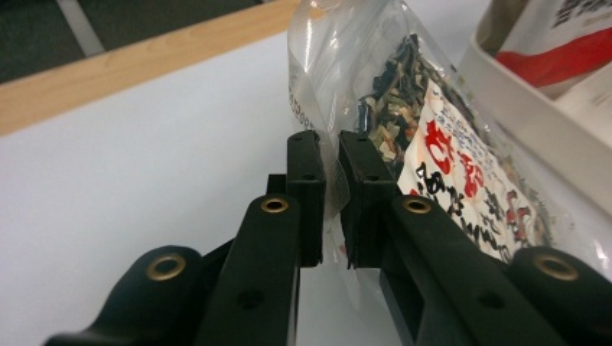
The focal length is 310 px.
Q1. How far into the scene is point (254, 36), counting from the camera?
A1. 13.3 inches.

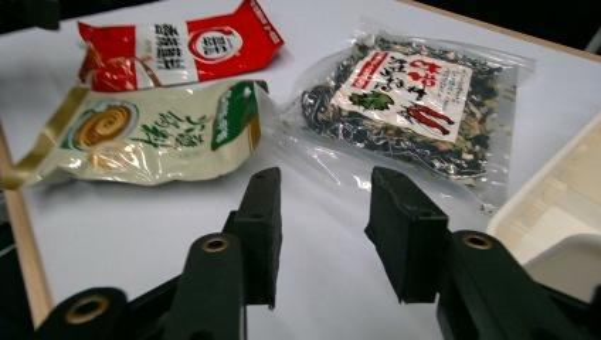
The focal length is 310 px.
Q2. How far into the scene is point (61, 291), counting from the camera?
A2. 6.4 inches.

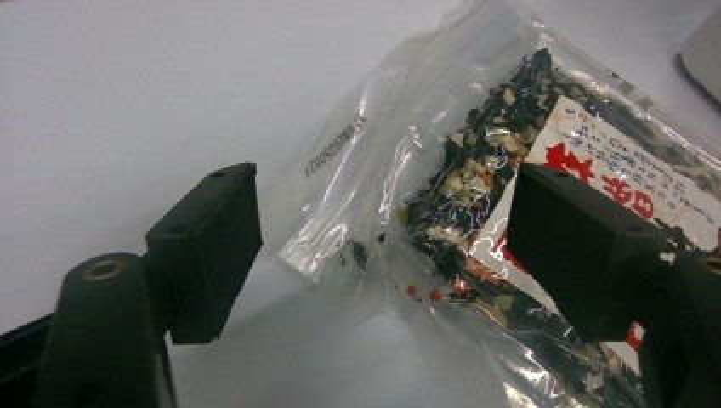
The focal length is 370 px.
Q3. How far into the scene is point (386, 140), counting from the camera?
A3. 5.6 inches.

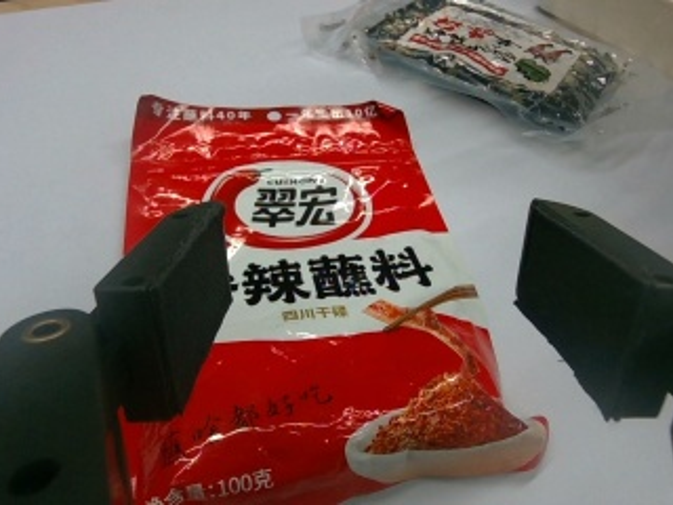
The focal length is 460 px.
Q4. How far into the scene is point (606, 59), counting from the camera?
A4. 14.2 inches.

